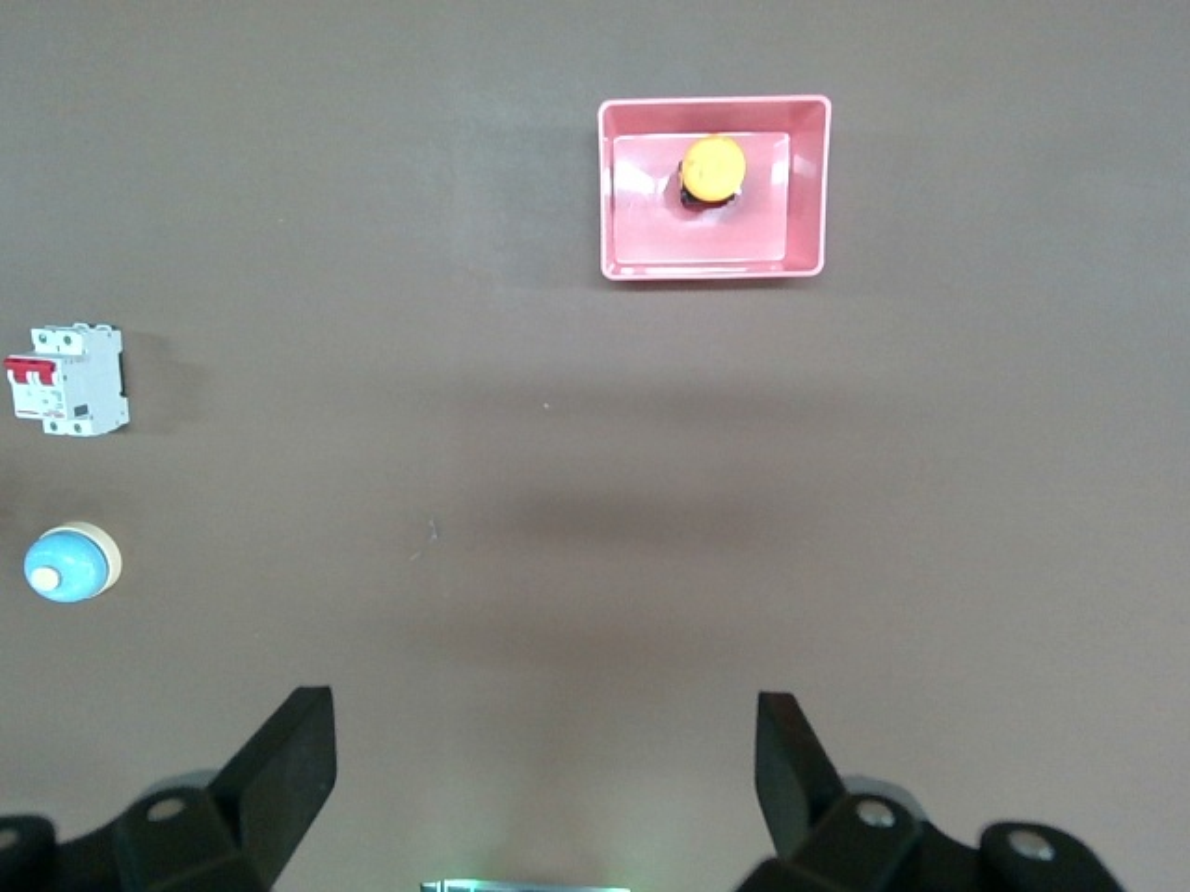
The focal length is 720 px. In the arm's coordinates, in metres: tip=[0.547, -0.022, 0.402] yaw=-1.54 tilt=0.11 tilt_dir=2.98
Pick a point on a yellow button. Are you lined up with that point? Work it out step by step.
Yellow button: at (713, 166)
Spot straight below the gripper: (590, 412)
Error right in the image ≈ 0.078 m
Error up in the image ≈ 0.166 m
Image right, in the arm's axes = (cos(yaw), sin(yaw)) = (cos(-1.54), sin(-1.54)) = (0.031, -1.000)
Image up, in the arm's axes = (-sin(yaw), cos(yaw)) = (1.000, 0.031)
Move = error right × image right + error up × image up = 0.078 × (0.031, -1.000) + 0.166 × (1.000, 0.031) = (0.168, -0.073) m
Goal = tip + move = (0.547, -0.022) + (0.168, -0.073) = (0.715, -0.095) m
Distance to move = √(0.168² + (-0.073)²) = 0.183 m
Lined up (within 0.02 m)? 0.183 ≥ 0.02, so no
